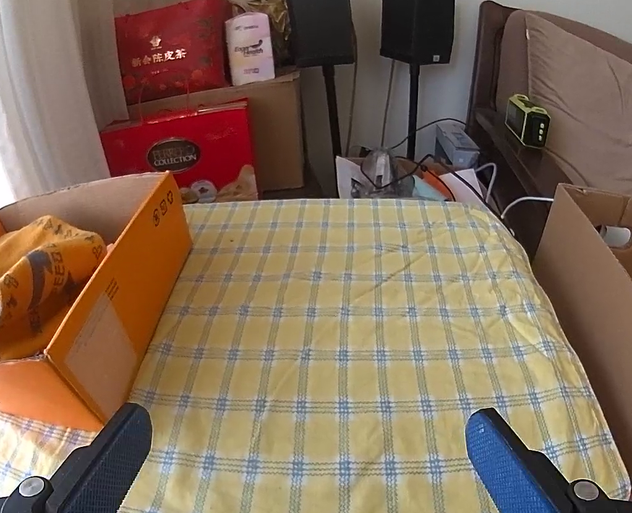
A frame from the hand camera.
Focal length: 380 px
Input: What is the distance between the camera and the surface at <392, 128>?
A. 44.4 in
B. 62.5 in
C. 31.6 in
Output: A
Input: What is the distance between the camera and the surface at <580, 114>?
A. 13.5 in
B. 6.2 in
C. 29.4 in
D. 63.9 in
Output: C
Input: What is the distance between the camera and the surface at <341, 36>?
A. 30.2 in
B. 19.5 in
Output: A
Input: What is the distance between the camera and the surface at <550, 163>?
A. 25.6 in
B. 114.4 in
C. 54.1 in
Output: A
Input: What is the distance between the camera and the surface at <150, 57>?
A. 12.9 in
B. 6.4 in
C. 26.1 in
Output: C
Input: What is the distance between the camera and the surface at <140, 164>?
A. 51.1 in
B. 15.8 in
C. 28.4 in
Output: C
